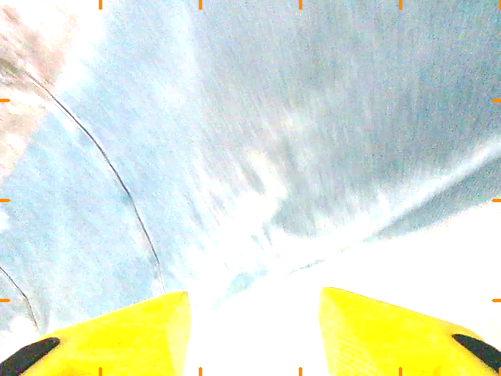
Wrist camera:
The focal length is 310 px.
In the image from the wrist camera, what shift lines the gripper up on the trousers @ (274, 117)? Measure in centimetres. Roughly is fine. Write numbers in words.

right one centimetre / up three centimetres

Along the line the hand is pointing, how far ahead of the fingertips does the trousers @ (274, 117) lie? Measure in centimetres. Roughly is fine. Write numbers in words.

ten centimetres

